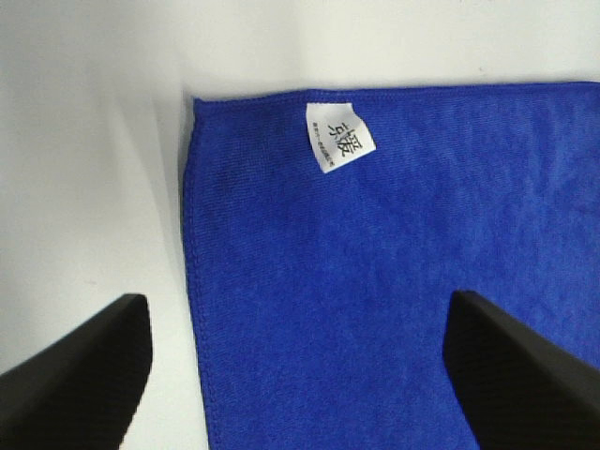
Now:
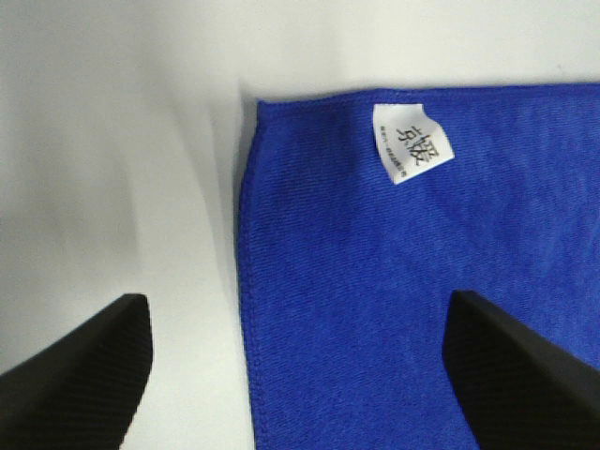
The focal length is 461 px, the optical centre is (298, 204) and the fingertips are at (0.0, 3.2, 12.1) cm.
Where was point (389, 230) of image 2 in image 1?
[325, 216]
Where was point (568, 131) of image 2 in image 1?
[491, 127]
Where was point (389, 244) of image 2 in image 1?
[326, 229]
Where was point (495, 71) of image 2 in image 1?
[419, 73]
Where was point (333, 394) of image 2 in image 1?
[277, 366]
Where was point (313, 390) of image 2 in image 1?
[258, 363]
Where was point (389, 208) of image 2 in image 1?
[324, 196]
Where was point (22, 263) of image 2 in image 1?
out of view
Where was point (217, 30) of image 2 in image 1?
[157, 33]
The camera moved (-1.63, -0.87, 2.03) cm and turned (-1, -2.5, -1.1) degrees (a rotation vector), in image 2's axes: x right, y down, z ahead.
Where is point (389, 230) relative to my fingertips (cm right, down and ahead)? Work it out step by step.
Match in image 1: (325, 216)
Lens distortion: small
With the camera's turn undone = (325, 216) rotated by (1, 2.5, 1.1) degrees = (345, 209)
Disparity in x = 345 - 389 = -44 px
Pixels from centre = 345 - 298 = 47 px
Depth = (focal length × move right - pixels from centre × move ahead) / disparity = (461 × (-1.63) - 47 × 2.03) / (-44) = (-751.43 - 95.41) / (-44) = -846.84 / (-44) = 19.2 cm
Right of the camera = (x - centre x) × depth / focal length = (389 - 298) × 19.2 / 461 = 3.8 cm
Down from the camera = (y - centre y) × depth / focal length = (230 - 204) × 19.2 / 461 = 1.1 cm
Offset = (right, down, depth) - fingertips = (3.8, 1.1, 19.2) - (0.0, 3.2, 12.1) = (3.8, -2.1, 7.1) cm
Between the fingers? no
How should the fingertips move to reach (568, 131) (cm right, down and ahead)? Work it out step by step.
Match in image 1: (491, 127)
Lens distortion: small
With the camera's turn undone = (491, 127) rotated by (1, 2.5, 1.1) degrees = (517, 121)
Disparity in x = 517 - 568 = -51 px
Pixels from centre = 517 - 298 = 219 px
Depth = (focal length × move right - pixels from centre × move ahead) / disparity = (461 × (-1.63) - 219 × 2.03) / (-51) = (-751.43 - 444.57) / (-51) = -1196 / (-51) = 23.5 cm
Right of the camera ≈ 13.6 cm
Down from the camera ≈ -3.7 cm
Offset = (right, down, depth) - fingertips = (13.6, -3.7, 23.5) - (0.0, 3.2, 12.1) = (13.6, -6.9, 11.4) cm
Between the fingers? no
